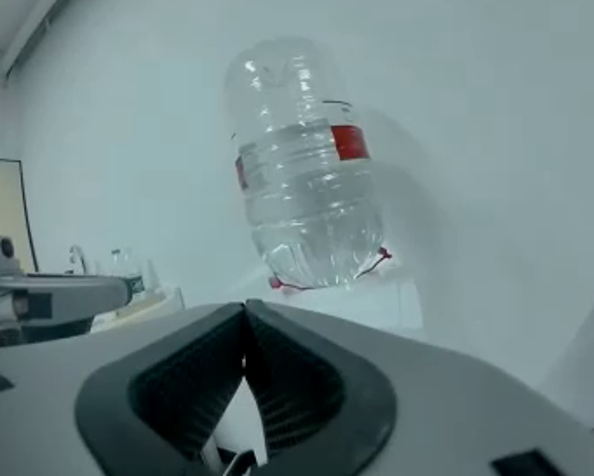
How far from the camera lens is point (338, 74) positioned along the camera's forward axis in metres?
0.57

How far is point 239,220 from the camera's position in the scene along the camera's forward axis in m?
0.73

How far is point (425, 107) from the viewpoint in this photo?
53.7cm

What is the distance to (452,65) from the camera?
49.6 centimetres

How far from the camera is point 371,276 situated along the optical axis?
63.7 cm

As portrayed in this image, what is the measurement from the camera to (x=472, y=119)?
1.692 ft

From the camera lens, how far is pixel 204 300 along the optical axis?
82.8 cm
